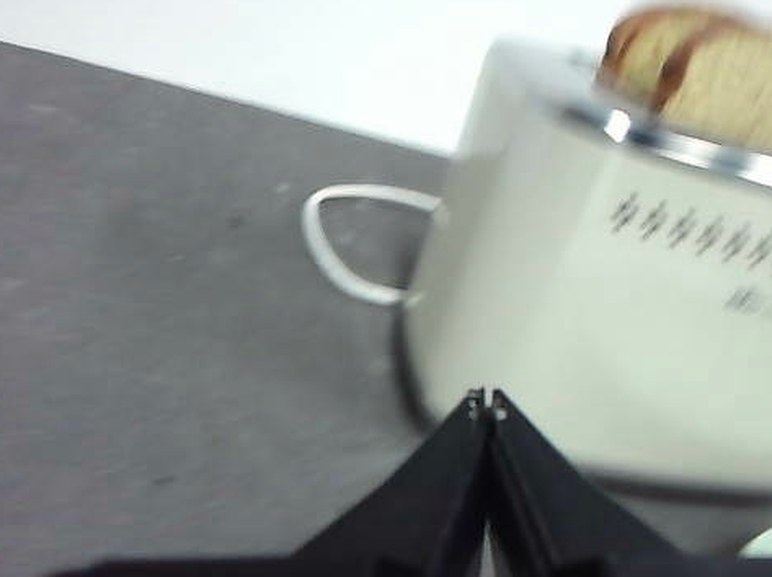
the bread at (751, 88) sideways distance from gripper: 13.8 centimeters to the right
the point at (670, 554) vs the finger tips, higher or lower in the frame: lower
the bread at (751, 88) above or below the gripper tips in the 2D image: above
